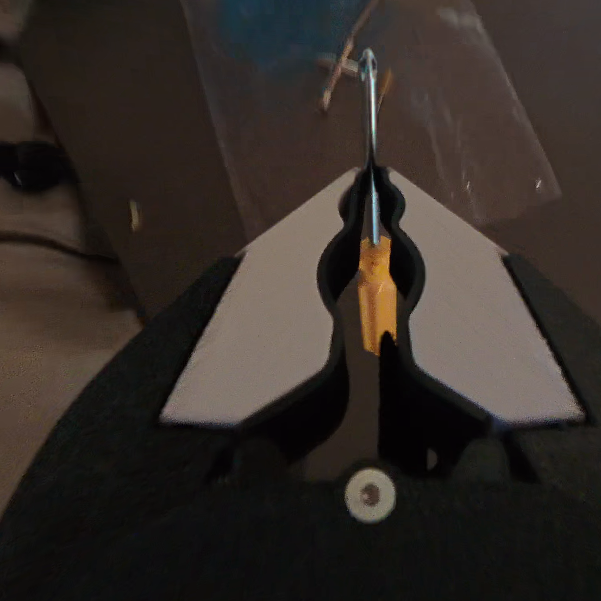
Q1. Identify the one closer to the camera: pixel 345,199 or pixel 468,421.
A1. pixel 468,421

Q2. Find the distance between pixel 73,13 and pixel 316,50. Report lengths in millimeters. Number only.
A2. 181

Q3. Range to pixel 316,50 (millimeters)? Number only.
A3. 250

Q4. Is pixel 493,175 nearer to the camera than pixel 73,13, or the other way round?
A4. pixel 493,175

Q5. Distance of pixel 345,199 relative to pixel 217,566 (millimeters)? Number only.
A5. 80

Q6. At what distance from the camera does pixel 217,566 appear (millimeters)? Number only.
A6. 54

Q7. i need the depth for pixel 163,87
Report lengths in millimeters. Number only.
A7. 282

